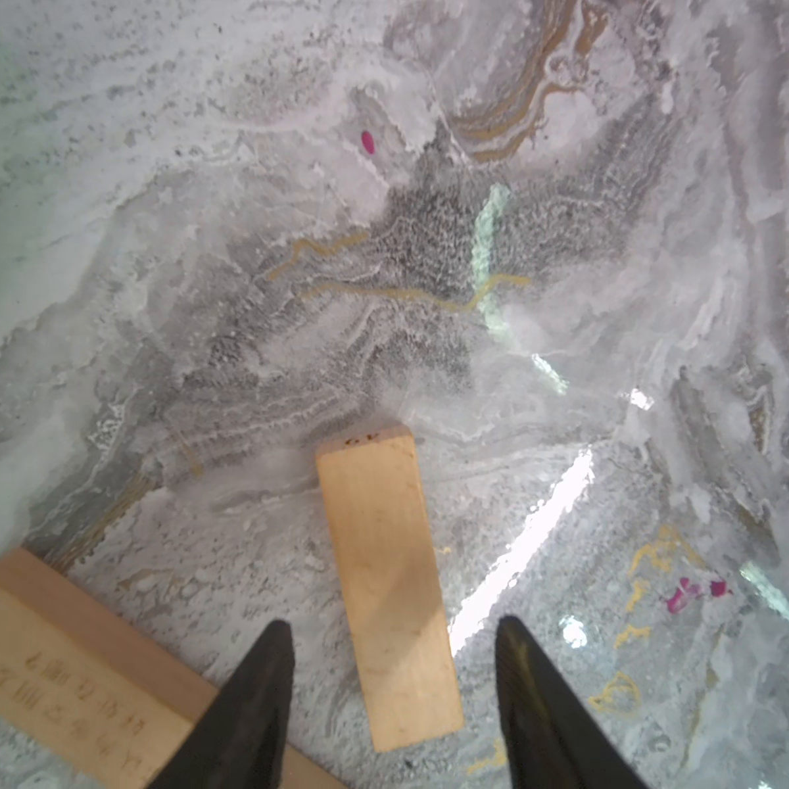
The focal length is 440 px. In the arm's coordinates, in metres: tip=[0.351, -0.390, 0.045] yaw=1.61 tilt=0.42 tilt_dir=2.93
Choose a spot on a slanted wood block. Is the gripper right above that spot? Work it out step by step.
Slanted wood block: at (367, 469)
Going straight down, the gripper lands at: (388, 599)
Error right in the image ≈ -0.005 m
Error up in the image ≈ 0.031 m
Image right, in the arm's axes = (cos(yaw), sin(yaw)) = (cos(1.61), sin(1.61)) = (-0.039, 0.999)
Image up, in the arm's axes = (-sin(yaw), cos(yaw)) = (-0.999, -0.039)
Move = error right × image right + error up × image up = -0.005 × (-0.039, 0.999) + 0.031 × (-0.999, -0.039) = (-0.031, -0.006) m
Target = tip + move = (0.351, -0.390) + (-0.031, -0.006) = (0.320, -0.396) m
Distance to move = √((-0.031)² + (-0.006)²) = 0.032 m
Lined up (within 0.02 m)? 0.032 ≥ 0.02, so no
